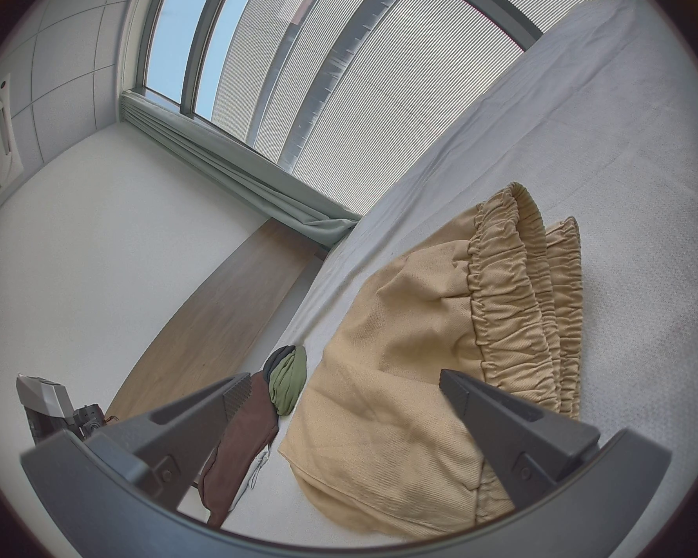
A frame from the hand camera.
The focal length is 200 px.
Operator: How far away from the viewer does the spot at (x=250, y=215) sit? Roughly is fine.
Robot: Approx. 125 centimeters.
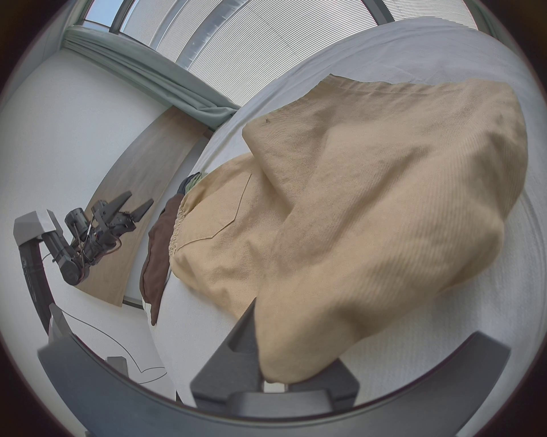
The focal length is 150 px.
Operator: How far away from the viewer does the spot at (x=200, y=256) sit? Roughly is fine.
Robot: Approx. 14 centimeters.
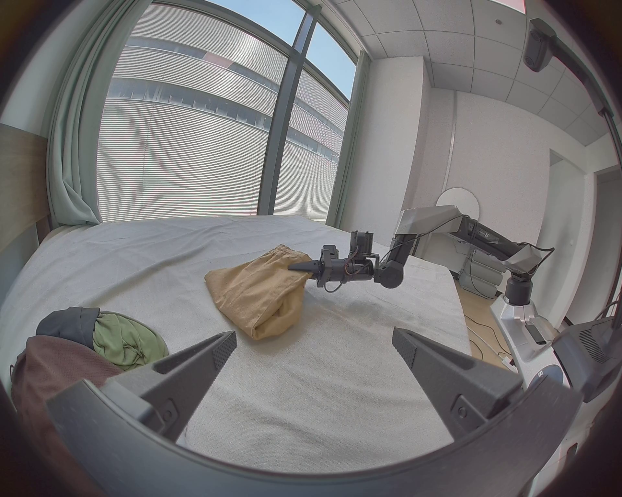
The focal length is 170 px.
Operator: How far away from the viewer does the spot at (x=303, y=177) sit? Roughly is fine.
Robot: Approx. 172 centimeters.
